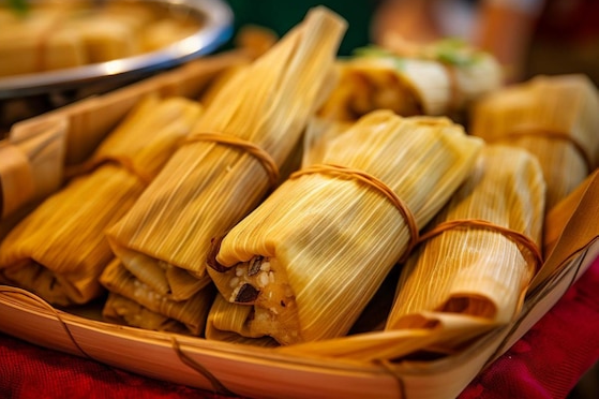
Query: From the camera, how far is the corn husk wrapper seen at column 228, row 168 (mm)? Reply in plain English.
Result: Looks like 424 millimetres.
Query: What's the distance between the point at column 310, row 38 and the string tie around tamale seen at column 374, row 186 (mm)? Reply in plain English.
Result: I get 110 millimetres.
Query: quick q: the string tie around tamale seen at column 374, row 186 under 200 millimetres from the cam? (Y/N)
Result: N.
